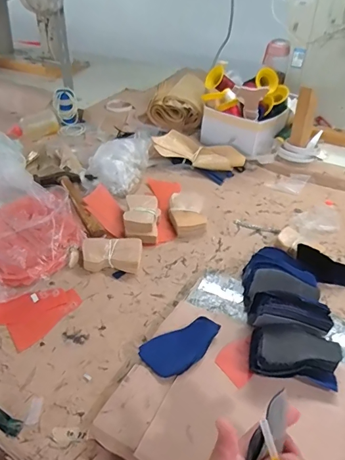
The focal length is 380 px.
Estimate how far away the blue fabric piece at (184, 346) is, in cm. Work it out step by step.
Edge pixels: (142, 361), (220, 326)
Actual size: about 11.2 cm
Size in pixels = sqrt((220 - 142)^2 + (361 - 326)^2) = 85 px
Distance from the camera = focal length * actual size / size in pixels = 380 * 11.2 / 85 = 50.1 cm
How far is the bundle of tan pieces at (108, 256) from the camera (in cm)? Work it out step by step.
Edge pixels: (81, 255), (141, 255)
Actual size: about 10.3 cm
Size in pixels = 141 - 81 = 60 px
Distance from the camera = focal length * actual size / size in pixels = 380 * 10.3 / 60 = 65.2 cm
